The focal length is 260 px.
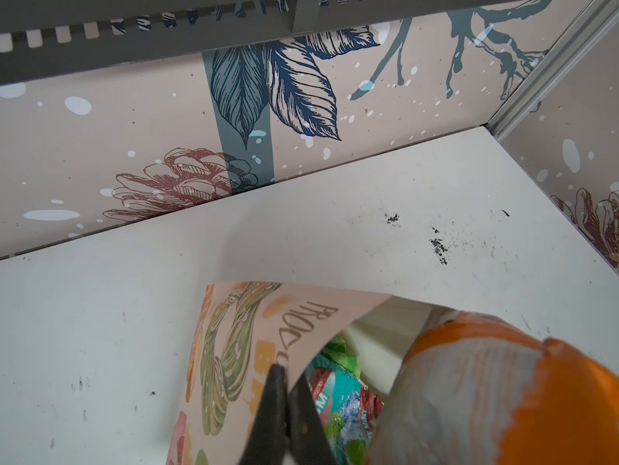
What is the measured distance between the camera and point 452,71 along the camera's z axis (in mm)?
495

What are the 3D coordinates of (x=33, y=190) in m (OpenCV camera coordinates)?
(-0.388, -0.055, 0.329)

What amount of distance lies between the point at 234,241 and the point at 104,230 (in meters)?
0.238

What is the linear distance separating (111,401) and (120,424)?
0.030 m

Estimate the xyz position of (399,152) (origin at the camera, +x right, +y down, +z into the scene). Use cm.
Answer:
(19.2, -16.3, 58.7)

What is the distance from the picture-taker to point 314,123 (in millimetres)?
459

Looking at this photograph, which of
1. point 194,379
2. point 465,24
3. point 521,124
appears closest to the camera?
point 194,379

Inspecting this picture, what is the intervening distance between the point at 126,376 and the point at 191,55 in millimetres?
400

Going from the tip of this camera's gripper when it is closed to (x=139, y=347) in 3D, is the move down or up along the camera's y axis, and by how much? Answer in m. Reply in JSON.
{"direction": "down", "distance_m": 0.106}

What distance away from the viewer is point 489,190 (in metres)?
0.570

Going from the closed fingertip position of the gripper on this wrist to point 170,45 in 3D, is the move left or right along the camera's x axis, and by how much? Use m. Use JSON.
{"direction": "left", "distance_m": 0.071}

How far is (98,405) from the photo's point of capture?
32.1 cm

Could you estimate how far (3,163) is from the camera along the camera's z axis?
286mm

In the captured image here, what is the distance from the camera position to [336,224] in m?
0.488

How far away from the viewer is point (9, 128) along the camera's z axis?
0.860ft

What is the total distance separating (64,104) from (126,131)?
0.067 meters

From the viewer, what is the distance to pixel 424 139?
0.640m

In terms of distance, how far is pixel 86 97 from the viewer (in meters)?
0.274

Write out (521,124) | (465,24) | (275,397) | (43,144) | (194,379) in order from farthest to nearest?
(521,124) > (465,24) > (43,144) > (194,379) > (275,397)

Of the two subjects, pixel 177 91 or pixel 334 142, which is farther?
pixel 334 142

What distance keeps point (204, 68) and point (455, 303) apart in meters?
0.494

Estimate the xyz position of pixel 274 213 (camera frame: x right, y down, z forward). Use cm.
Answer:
(-6.7, -3.3, 48.0)

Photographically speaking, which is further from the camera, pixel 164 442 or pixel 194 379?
pixel 164 442

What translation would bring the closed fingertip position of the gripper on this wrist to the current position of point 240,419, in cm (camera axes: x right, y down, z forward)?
(-1.8, 2.1, 0.9)

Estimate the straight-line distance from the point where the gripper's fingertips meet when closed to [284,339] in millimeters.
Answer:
12

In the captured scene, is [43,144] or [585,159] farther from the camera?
[585,159]

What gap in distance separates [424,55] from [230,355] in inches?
19.81
